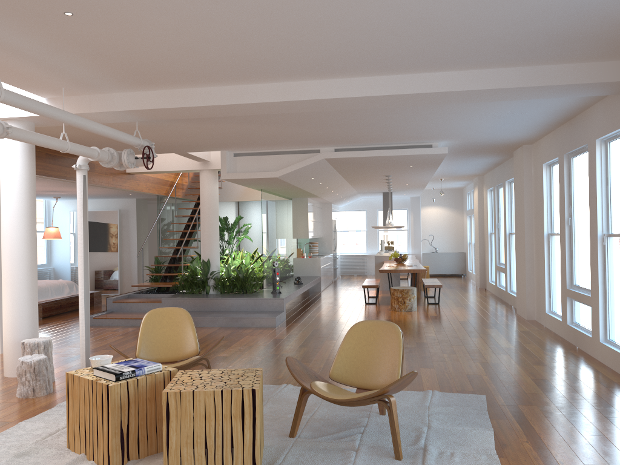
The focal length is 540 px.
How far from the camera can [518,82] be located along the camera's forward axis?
4609 millimetres

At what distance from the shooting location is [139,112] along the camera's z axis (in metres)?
5.29

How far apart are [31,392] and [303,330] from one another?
12.6ft

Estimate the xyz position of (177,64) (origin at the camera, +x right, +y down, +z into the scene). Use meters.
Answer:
(-1.08, -1.36, 4.36)

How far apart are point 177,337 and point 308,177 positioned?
16.0 feet

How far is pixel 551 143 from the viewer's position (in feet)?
23.8

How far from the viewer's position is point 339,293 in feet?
40.9

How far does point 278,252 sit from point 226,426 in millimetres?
8477

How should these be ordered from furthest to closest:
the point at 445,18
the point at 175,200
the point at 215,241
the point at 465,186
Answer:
the point at 465,186, the point at 175,200, the point at 215,241, the point at 445,18

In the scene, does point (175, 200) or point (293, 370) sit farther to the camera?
point (175, 200)

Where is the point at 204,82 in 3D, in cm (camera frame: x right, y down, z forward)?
(-95, -137, 487)

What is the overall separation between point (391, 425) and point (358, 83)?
2.94 meters

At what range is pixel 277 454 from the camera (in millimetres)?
3406

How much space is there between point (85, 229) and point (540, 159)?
6196 millimetres

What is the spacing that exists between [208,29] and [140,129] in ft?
10.5

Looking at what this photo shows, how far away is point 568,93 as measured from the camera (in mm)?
4856

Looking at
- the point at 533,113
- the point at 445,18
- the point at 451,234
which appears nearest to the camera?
the point at 445,18

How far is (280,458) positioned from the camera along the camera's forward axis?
332 cm

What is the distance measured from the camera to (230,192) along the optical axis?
45.5 ft

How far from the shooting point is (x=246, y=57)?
13.8 feet

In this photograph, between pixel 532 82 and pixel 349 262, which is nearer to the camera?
pixel 532 82

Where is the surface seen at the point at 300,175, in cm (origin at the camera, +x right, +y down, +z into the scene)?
(-16, -93, 879)

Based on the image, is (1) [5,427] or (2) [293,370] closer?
(2) [293,370]
